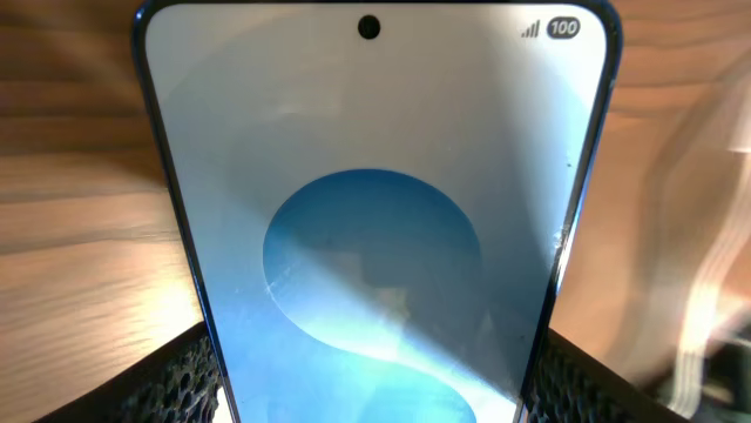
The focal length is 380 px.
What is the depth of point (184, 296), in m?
0.14
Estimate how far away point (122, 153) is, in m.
0.11
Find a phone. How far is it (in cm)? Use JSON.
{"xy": [377, 128], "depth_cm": 6.6}
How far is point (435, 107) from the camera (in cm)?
6.4
